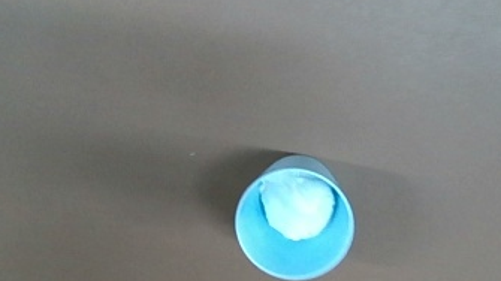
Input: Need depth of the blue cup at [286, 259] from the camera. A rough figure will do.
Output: 41cm
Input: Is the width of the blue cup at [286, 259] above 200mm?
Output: no
